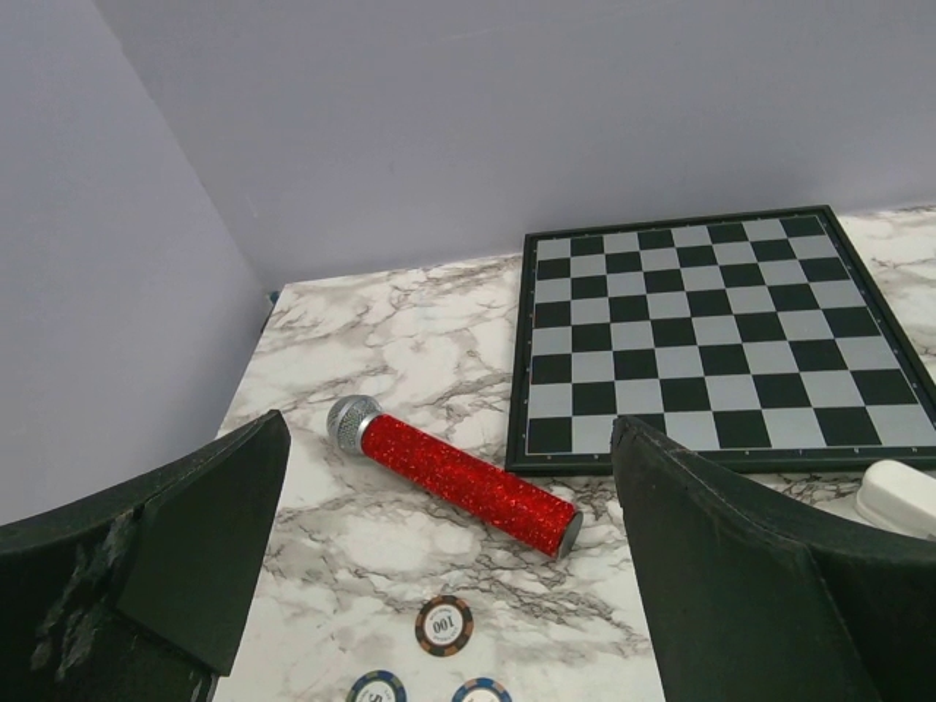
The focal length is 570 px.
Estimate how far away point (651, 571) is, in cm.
11.8
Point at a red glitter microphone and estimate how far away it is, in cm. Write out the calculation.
Pixel: (495, 496)
Endpoints: (442, 496), (464, 453)
Apparent span = √((464 − 442)² + (496 − 453)²) = 48 px
True span ≈ 3.6 cm
Depth = focal length × true span ÷ apparent span = 570 × 3.6 ÷ 48 = 42.8 cm
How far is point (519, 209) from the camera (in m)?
0.637
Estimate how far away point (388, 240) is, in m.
0.677
